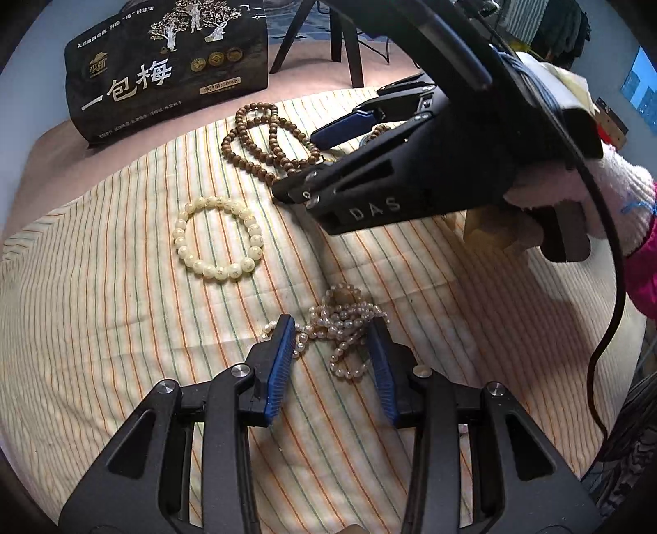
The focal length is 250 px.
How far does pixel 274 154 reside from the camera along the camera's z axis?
174mm

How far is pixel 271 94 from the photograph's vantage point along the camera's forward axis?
0.228 metres

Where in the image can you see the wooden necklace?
(263, 139)

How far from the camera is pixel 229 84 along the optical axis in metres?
0.207

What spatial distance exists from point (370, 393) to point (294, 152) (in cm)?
16.7

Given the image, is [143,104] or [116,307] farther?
[143,104]

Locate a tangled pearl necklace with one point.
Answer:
(343, 325)

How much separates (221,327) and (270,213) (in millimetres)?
73

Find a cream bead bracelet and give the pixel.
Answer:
[218,238]

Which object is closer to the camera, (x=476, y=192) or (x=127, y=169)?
(x=476, y=192)

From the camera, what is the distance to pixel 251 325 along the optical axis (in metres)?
0.117

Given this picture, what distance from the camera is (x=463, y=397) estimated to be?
0.066 m

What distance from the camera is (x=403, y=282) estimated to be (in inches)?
5.34

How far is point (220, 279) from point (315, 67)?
31.9cm

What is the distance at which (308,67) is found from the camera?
277 mm

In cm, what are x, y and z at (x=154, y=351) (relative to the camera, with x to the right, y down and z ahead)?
(-9.1, 4.8, 10.2)

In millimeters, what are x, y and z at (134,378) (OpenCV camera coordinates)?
(-103, 63, 93)

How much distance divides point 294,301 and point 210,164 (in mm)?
124

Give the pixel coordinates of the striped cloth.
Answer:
[103, 312]

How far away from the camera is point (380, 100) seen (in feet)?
0.466

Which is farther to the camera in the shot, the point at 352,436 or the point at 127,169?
the point at 127,169
